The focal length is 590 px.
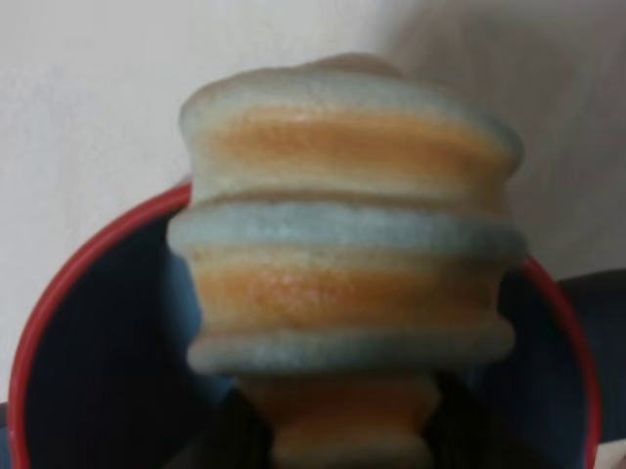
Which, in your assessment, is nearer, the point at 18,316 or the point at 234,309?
the point at 234,309

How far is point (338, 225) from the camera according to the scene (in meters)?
0.082

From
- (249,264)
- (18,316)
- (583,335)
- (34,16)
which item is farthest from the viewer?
(18,316)

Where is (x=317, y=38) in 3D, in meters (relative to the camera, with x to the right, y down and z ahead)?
(0.000, -0.062, 0.185)

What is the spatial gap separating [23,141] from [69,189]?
20mm

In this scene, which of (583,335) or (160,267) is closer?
(583,335)

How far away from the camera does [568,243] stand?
205 millimetres

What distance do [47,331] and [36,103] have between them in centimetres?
8.5

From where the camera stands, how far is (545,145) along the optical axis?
19.5 centimetres

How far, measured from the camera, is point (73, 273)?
5.35 inches

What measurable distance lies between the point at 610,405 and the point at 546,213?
0.072 metres

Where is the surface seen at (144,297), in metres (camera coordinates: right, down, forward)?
(-0.056, 0.019, 0.191)

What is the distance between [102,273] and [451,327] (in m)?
0.098

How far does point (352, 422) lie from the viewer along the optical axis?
3.31 inches

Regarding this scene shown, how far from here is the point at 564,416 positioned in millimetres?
160

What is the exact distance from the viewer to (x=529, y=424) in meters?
0.177

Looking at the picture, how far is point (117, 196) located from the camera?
0.657ft

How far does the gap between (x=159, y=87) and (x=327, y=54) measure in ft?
0.177

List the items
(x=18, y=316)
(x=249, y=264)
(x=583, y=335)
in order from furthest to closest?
(x=18, y=316)
(x=583, y=335)
(x=249, y=264)

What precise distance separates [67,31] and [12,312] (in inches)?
3.92

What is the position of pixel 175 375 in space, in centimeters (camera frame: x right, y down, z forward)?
(-5.0, 4.8, 20.7)

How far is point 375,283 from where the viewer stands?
84mm
